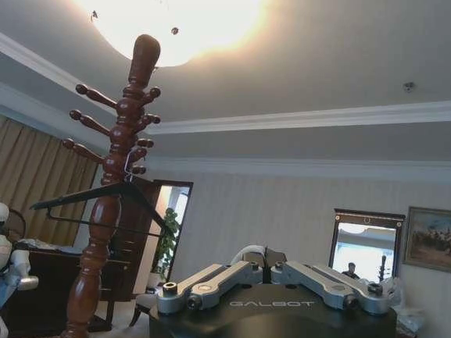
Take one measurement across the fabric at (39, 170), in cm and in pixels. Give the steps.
True size ≈ 123.1 cm
Opposite edges: (25, 218), (50, 136)
Apparent size = √((50 − 25)² + (218 − 136)²) = 86 px
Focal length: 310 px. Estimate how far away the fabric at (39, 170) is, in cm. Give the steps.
Depth = focal length × true size / apparent size = 310 × 123.1 / 86 = 443.7 cm
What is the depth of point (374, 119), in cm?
264.3
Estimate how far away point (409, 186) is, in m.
3.260
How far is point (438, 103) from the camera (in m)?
2.384
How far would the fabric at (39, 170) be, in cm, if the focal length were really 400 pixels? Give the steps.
Depth = focal length × true size / apparent size = 400 × 123.1 / 86 = 572.6 cm
